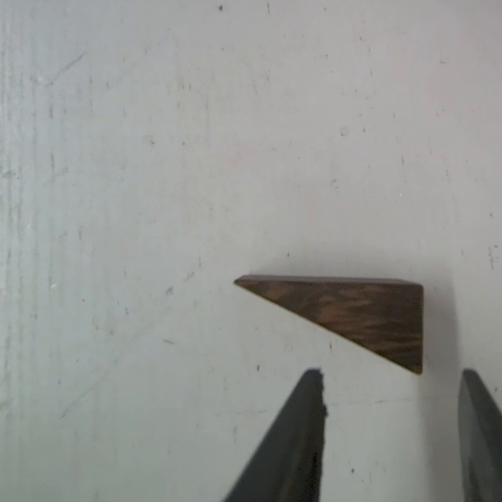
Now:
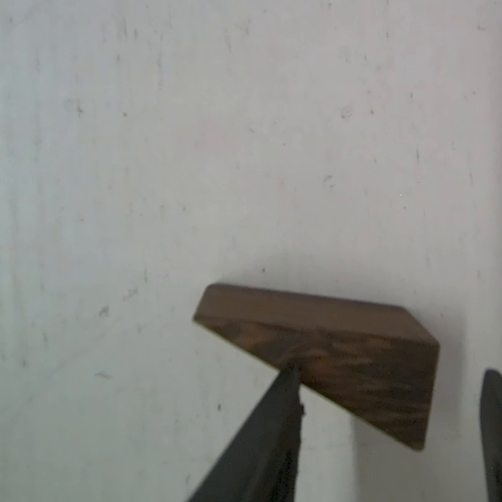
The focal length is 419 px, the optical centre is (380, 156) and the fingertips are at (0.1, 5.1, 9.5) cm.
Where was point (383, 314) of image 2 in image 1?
[382, 280]
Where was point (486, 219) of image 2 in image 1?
[463, 208]
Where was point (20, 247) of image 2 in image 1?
[110, 244]
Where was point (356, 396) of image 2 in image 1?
[361, 331]
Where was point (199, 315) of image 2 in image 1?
[237, 280]
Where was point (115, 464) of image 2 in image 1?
[178, 416]
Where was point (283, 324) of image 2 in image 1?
[300, 280]
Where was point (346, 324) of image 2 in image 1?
[350, 280]
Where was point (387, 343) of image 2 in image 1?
[381, 288]
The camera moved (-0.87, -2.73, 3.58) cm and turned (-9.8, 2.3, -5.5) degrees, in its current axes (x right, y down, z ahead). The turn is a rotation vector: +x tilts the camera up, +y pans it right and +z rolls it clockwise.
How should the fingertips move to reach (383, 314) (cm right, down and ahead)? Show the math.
Match in image 1: (382, 280)
Lens distortion: small
With the camera's turn undone = (382, 280) rotated by (9.8, -2.3, 5.5) degrees = (357, 204)
Parallax in y = 204 - 314 = -110 px
Pixels from centre = 204 - 156 = 48 px
Depth = (focal length × move down - pixels from centre × move ahead) / parallax = (419 × (-2.73) - 48 × 3.58) / (-110) = (-1143.87 - 171.84) / (-110) = -1315.71 / (-110) = 12.0 cm
Right of the camera ≈ 0.1 cm
Down from the camera ≈ 4.2 cm
From the fingertips = (right, down, depth) - fingertips = (0.1, 4.2, 12.0) - (0.1, 5.1, 9.5) = (0.0, -0.9, 2.5) cm
Between the fingers? no
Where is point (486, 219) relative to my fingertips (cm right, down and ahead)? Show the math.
Match in image 1: (463, 208)
Lens distortion: small
With the camera's turn undone = (463, 208) rotated by (9.8, -2.3, 5.5) degrees = (443, 143)
Parallax in y = 143 - 219 = -76 px
Pixels from centre = 143 - 156 = -13 px
Depth = (focal length × move down - pixels from centre × move ahead) / parallax = (419 × (-2.73) - (-13) × 3.58) / (-76) = (-1143.87 - (-46.54)) / (-76) = -1097.33 / (-76) = 14.4 cm
Right of the camera ≈ 3.6 cm
Down from the camera ≈ 2.0 cm
From the fingertips = (right, down, depth) - fingertips = (3.6, 2.0, 14.4) - (0.1, 5.1, 9.5) = (3.5, -3.1, 4.9) cm
Between the fingers? no
